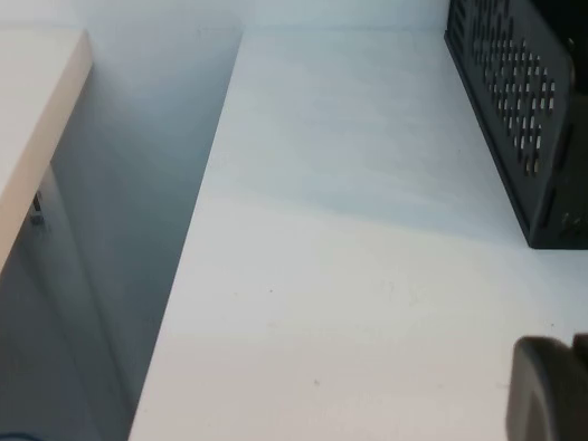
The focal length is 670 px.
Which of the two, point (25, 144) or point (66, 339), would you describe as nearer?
point (25, 144)

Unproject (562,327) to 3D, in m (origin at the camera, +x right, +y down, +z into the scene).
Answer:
(0.130, 0.052, 0.329)

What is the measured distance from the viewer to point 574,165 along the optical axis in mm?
335

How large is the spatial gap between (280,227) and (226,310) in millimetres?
70

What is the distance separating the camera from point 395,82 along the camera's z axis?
0.52 m

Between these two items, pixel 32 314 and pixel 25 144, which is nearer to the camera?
pixel 25 144

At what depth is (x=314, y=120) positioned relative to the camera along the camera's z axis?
0.48 metres

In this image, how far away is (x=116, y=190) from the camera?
716 millimetres

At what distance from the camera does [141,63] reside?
2.043ft

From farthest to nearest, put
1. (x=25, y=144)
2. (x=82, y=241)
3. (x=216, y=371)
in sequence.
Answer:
(x=82, y=241)
(x=25, y=144)
(x=216, y=371)

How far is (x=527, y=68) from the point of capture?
1.204 ft

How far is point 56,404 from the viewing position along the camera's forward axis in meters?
0.88

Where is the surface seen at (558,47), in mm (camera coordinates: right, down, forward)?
(126, -83, 322)

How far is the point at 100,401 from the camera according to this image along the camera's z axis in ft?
2.87

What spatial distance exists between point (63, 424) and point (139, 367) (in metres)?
0.12

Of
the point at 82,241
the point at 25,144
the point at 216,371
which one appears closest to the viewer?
the point at 216,371

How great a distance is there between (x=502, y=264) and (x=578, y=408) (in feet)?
0.95

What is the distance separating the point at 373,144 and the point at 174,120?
0.886 ft

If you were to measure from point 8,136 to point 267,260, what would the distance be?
0.23 metres

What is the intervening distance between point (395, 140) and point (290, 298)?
0.16 m

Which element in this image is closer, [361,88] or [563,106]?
[563,106]

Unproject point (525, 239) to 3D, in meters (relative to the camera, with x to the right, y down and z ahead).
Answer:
(0.130, 0.011, 0.379)

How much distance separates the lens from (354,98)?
0.50 m
